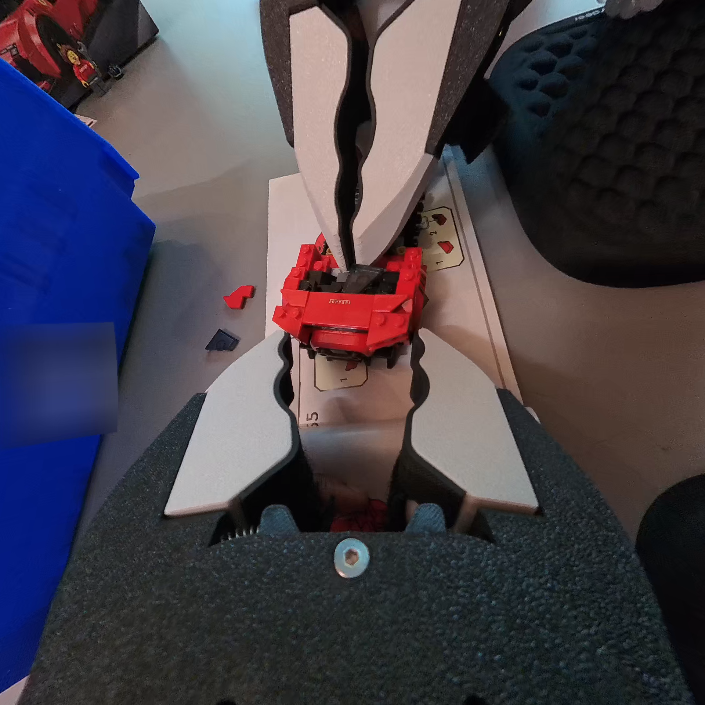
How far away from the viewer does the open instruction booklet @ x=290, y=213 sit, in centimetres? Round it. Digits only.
21
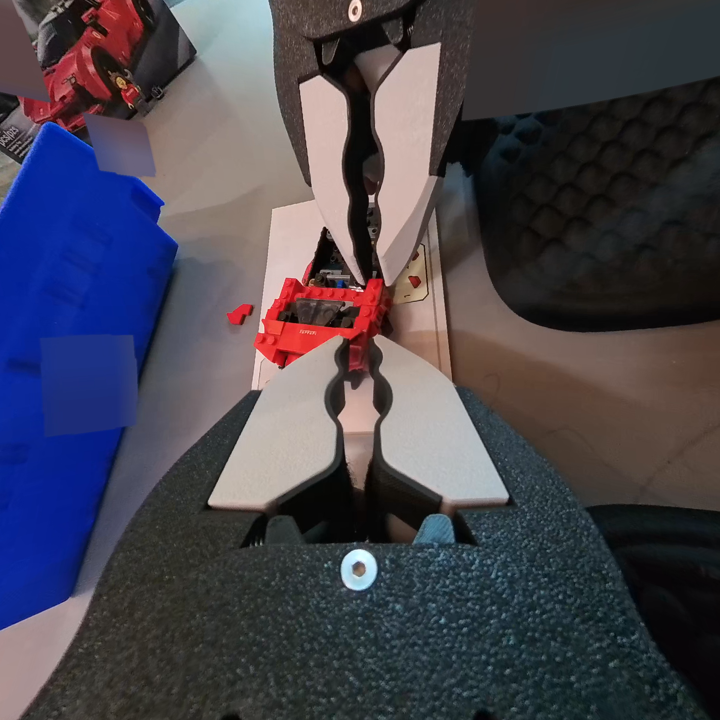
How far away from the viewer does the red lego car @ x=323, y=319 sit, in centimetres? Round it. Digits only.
16
